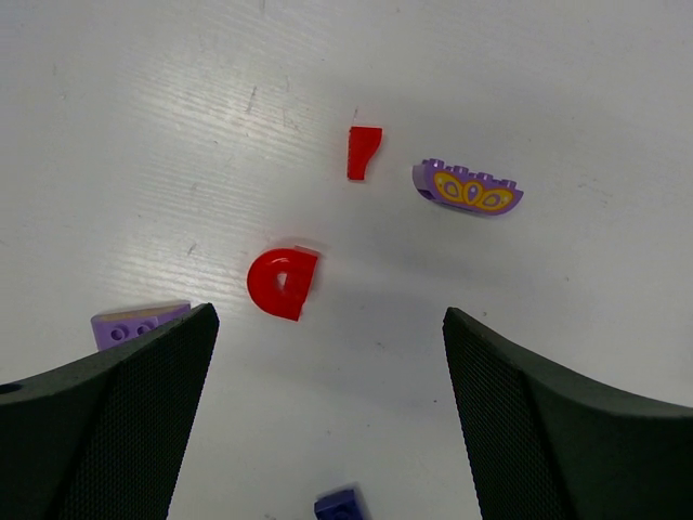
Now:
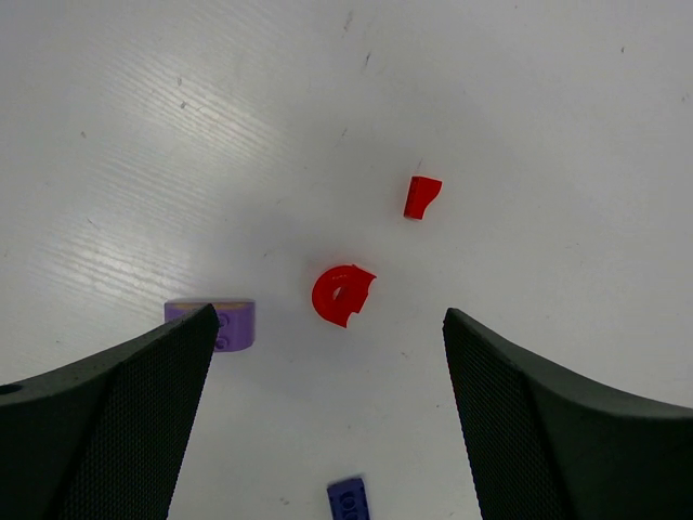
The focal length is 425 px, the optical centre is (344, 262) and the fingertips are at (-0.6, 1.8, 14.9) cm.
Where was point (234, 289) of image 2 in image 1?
[163, 292]
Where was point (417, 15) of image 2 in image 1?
out of view
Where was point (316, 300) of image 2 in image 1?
[255, 293]
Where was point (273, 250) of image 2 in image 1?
[199, 241]
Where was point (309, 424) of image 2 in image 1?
[280, 432]
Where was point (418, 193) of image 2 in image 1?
[355, 148]
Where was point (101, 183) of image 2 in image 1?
out of view
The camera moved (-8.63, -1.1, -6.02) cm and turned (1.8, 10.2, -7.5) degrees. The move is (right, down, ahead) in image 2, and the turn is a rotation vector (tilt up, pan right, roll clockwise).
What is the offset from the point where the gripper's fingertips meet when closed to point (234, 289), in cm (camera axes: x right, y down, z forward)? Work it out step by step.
Same point in image 1: (163, 292)
Lens distortion: small
Corrected for the turn = (163, 292) rotated by (-1.8, -10.2, 7.5) degrees = (61, 277)
Disparity in x = 61 - 234 = -173 px
Pixels from centre = 61 - 344 = -283 px
Depth = (focal length · move right - pixels from centre · move ahead) / disparity = (425 · (-8.63) - (-283) · (-6.02)) / (-173) = (-3667.75 - 1703.66) / (-173) = -5371.41 / (-173) = 31.0 cm
Right of the camera = (x - centre x) · depth / focal length = (234 - 344) · 31.0 / 425 = -8.0 cm
Down from the camera = (y - centre y) · depth / focal length = (289 - 262) · 31.0 / 425 = 2.0 cm
Offset = (right, down, depth) - fingertips = (-8.0, 2.0, 31.0) - (-0.6, 1.8, 14.9) = (-7.4, 0.2, 16.1) cm
Would closing now pinch that exact spot? no
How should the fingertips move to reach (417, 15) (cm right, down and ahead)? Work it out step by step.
Same point in image 1: out of view, so can't triangulate
Depth ≈ 30.3 cm
Right of the camera ≈ 5.2 cm
Down from the camera ≈ -17.8 cm
Offset = (right, down, depth) - fingertips = (5.2, -17.8, 30.3) - (-0.6, 1.8, 14.9) = (5.8, -19.6, 15.4) cm
Would closing now pinch that exact spot? no
